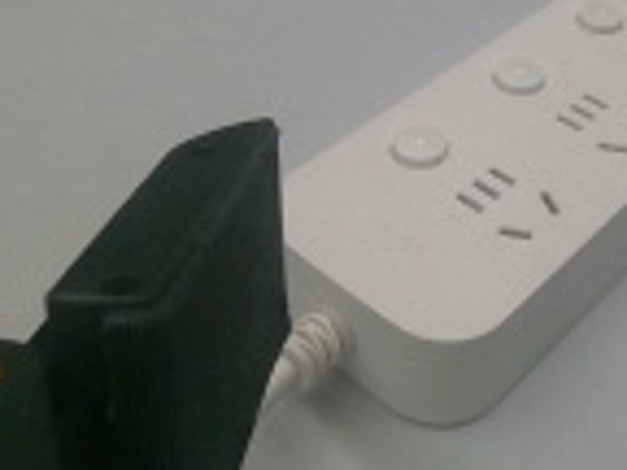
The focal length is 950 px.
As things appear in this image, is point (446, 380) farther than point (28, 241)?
No

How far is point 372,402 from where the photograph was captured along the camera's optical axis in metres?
0.22

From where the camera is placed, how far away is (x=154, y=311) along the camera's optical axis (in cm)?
7.0

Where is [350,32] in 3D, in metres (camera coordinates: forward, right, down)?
(0.330, 0.014, -0.071)

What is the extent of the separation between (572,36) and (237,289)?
214 millimetres

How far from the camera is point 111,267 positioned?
7.6cm

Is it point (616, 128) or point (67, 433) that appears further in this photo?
point (616, 128)

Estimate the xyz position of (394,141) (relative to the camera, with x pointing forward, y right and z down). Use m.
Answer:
(0.239, 0.021, -0.024)

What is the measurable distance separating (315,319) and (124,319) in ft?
0.47

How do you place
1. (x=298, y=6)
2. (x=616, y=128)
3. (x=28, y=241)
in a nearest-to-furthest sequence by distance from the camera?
(x=616, y=128), (x=28, y=241), (x=298, y=6)

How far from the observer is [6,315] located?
247 mm

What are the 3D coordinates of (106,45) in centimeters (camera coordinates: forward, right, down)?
(32.8, -6.9, -6.5)

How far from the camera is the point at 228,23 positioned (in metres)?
0.34

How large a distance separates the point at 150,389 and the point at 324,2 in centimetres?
29.1

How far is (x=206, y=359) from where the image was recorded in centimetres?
7.8

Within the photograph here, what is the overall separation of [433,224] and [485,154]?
0.03 m

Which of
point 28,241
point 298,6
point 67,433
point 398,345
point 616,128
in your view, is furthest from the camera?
point 298,6

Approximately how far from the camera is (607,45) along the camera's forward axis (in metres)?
0.27

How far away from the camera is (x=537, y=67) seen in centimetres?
25.9

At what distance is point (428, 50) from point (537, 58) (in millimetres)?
63

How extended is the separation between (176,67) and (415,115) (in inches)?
4.03

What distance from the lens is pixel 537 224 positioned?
218mm
